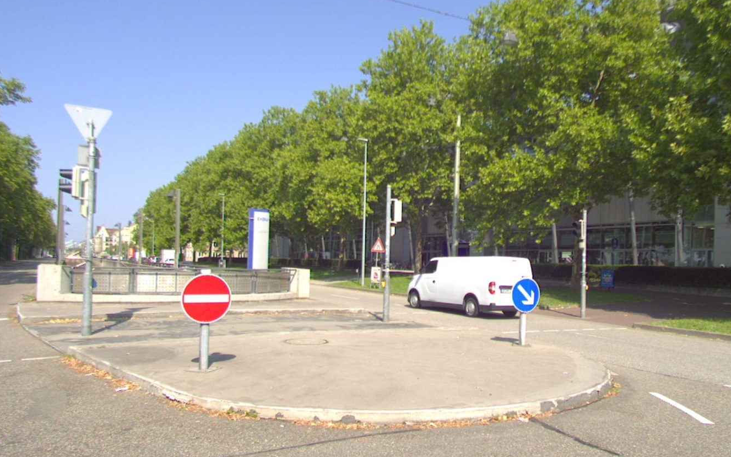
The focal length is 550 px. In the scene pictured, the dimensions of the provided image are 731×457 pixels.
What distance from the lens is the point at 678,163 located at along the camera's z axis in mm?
17258

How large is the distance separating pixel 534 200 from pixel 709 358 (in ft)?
67.6

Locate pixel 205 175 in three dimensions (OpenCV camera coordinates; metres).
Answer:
(-21.15, -6.82, 75.40)

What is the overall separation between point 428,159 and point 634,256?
1718 centimetres

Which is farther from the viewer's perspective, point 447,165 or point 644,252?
point 644,252

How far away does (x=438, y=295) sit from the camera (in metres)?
18.4

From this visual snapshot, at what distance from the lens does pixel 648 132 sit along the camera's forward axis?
740 inches

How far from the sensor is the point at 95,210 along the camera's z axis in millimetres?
11441

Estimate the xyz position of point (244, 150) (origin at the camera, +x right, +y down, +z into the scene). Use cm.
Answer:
(-1272, -804, 5985)

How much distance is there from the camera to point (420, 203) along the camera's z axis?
39.1 meters

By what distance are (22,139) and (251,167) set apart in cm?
2385

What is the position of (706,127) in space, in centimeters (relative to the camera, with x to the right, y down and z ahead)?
(1010, -291, 1572)

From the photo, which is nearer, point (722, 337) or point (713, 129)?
point (722, 337)

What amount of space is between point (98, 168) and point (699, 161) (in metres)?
16.4

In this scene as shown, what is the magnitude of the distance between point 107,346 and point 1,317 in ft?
22.8

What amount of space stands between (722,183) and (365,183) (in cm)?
2366

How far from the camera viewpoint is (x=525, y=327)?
582 inches

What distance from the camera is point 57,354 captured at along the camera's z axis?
30.6 feet

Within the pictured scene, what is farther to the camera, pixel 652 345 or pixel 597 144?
pixel 597 144

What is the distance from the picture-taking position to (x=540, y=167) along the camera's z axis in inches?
896

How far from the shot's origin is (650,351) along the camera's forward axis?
10744mm

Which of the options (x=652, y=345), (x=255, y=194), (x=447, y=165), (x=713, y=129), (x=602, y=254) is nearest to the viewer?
(x=652, y=345)

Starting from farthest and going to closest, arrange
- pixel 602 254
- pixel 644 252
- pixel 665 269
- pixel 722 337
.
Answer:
pixel 602 254 > pixel 644 252 > pixel 665 269 > pixel 722 337
